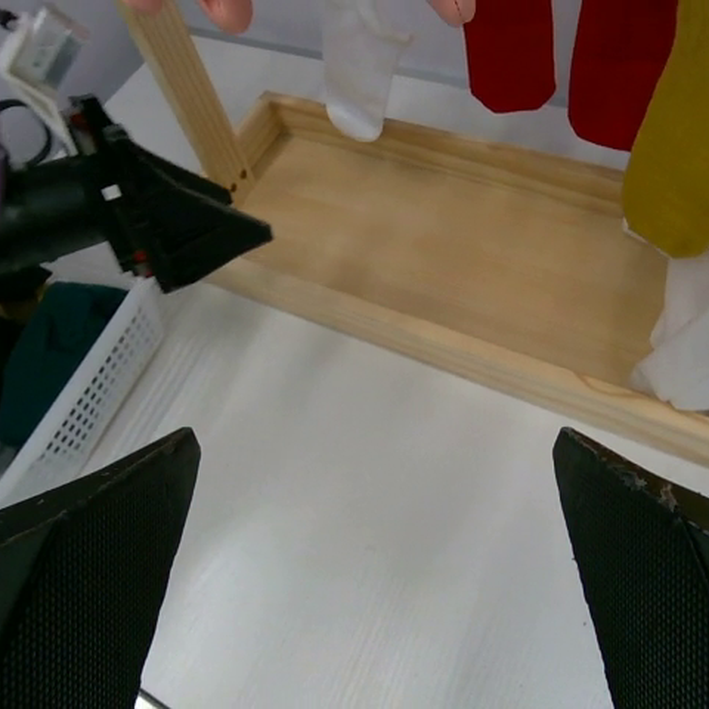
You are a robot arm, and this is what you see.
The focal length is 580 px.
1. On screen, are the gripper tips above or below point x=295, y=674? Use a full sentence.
The gripper tips appear above point x=295, y=674 in the photo.
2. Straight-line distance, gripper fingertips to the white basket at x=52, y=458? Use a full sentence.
From the end effector fingertips to the white basket it is 16.9 inches.
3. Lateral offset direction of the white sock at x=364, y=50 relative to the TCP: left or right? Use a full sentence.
To bring the tool in line with the white sock at x=364, y=50, nudge it left.
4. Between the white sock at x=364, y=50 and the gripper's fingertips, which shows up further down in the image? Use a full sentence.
In the image, the gripper's fingertips appear further down.
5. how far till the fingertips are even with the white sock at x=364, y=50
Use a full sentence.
Along the gripper's pointing direction, the white sock at x=364, y=50 lies ahead of the fingertips by 16.9 inches.
